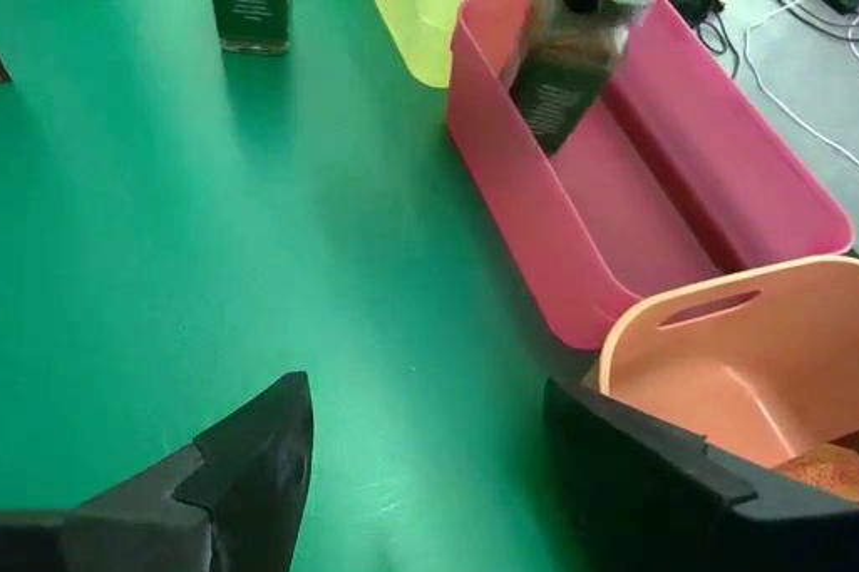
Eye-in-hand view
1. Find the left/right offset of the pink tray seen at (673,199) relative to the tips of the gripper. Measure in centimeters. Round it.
Right by 16 cm.
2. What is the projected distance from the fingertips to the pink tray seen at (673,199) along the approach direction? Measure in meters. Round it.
0.22 m.
